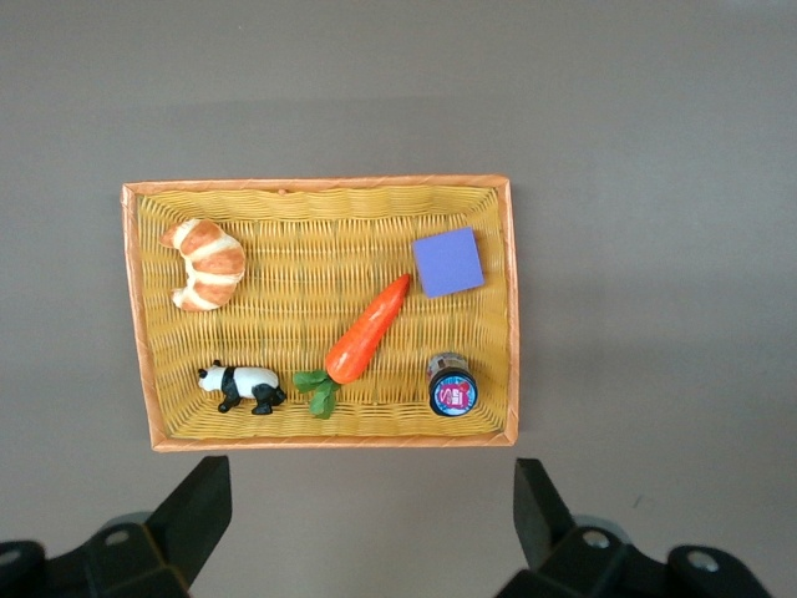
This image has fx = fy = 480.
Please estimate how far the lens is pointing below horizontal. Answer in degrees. 84
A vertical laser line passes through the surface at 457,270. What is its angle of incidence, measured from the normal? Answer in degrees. 5
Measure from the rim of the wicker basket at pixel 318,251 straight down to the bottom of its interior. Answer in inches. 2.5
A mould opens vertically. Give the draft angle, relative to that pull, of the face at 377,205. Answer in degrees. 25
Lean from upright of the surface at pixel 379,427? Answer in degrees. 15
